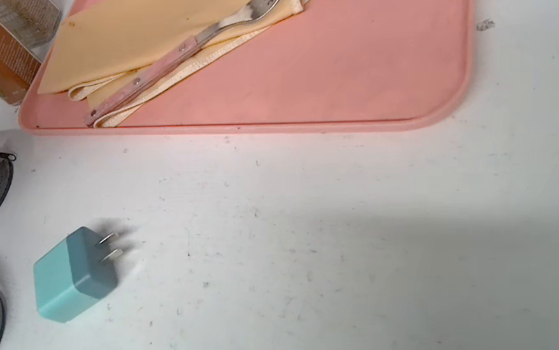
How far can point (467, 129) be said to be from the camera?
0.813 ft

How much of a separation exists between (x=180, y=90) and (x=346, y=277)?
0.189m

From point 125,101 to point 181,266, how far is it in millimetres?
150

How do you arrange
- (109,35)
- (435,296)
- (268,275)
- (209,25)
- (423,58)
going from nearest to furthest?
1. (435,296)
2. (268,275)
3. (423,58)
4. (209,25)
5. (109,35)

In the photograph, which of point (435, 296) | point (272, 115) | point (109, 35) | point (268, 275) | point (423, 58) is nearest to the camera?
point (435, 296)

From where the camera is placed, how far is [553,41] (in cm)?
25.4

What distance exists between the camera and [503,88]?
0.825ft

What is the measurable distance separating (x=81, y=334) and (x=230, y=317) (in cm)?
10.7

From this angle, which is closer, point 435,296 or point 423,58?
point 435,296

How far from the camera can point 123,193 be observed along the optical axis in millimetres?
309

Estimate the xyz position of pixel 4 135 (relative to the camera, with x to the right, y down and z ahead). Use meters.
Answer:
(-0.279, -0.037, 0.397)

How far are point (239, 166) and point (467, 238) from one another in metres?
0.137

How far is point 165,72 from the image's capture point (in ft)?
1.109

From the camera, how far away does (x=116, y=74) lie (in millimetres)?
357

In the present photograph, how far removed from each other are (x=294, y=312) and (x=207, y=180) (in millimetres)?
103

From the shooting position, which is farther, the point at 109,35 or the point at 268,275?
the point at 109,35

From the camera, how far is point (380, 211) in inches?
9.53

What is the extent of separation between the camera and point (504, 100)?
0.248 meters

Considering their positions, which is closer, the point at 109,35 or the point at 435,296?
the point at 435,296

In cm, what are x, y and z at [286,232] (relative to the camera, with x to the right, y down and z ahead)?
(0.2, 3.1, 25.4)

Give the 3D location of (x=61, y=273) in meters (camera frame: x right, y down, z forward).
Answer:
(-0.141, 0.059, 0.260)

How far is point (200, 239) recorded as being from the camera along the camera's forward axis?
270 millimetres

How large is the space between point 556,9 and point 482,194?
0.375ft
